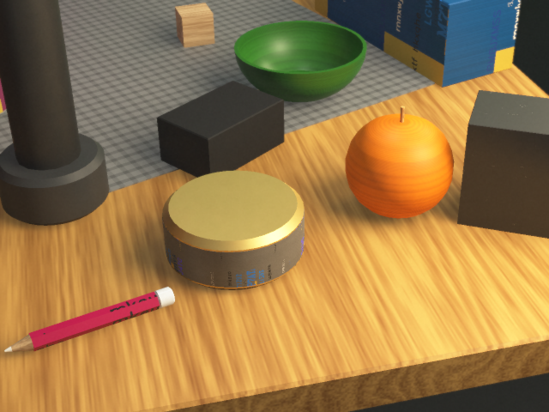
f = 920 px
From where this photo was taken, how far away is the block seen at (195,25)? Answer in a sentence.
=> The block seen at (195,25) appears at a camera distance of 819 mm.
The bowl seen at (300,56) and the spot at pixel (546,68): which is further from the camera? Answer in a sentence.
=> Of the bowl seen at (300,56) and the spot at pixel (546,68), the more remote from the camera is the spot at pixel (546,68).
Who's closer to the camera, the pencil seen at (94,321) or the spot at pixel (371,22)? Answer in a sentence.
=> Out of the pencil seen at (94,321) and the spot at pixel (371,22), closest to the camera is the pencil seen at (94,321).
